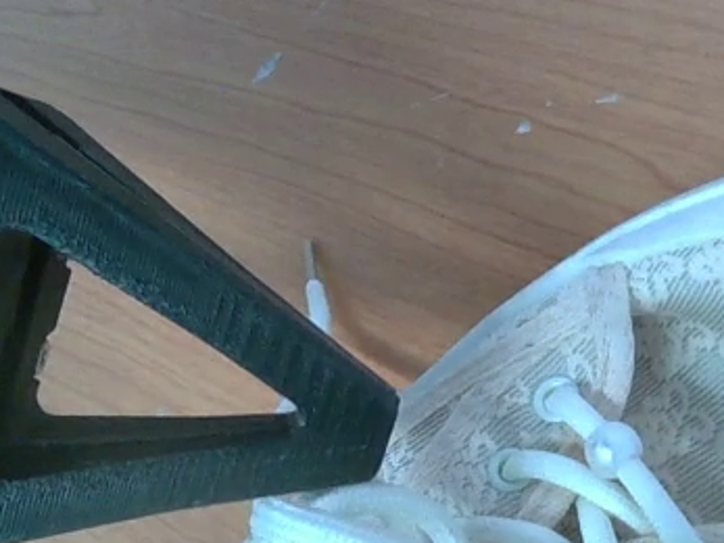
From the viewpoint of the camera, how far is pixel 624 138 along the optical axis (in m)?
0.21

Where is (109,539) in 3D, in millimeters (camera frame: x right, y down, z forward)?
(-74, 80, 247)

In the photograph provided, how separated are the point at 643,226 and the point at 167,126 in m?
0.20

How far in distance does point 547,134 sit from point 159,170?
0.14 m

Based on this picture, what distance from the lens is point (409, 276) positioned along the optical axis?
0.23 m

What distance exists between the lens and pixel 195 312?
0.12 m

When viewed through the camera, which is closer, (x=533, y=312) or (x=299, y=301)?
(x=533, y=312)

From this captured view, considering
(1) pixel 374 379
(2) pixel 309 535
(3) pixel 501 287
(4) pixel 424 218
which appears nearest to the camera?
(2) pixel 309 535

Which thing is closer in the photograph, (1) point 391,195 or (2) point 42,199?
(2) point 42,199

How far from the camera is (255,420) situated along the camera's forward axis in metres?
0.14

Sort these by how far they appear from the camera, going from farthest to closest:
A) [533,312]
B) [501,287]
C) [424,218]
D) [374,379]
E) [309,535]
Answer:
[424,218]
[501,287]
[533,312]
[374,379]
[309,535]

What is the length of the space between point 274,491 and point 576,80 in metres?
0.15

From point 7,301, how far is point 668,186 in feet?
0.50

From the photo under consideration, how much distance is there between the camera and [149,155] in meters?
0.30

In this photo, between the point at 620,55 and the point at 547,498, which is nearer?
the point at 547,498

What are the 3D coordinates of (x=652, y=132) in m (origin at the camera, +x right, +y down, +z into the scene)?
(0.076, -0.036, 0.210)

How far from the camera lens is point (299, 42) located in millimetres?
287

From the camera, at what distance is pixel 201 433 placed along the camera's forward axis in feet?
0.44

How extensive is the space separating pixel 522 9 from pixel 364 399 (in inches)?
6.28

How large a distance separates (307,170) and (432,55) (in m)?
0.05

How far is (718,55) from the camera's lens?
0.684 ft

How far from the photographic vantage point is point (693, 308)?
0.14m

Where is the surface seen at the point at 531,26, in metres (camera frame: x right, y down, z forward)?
(0.050, -0.072, 0.242)
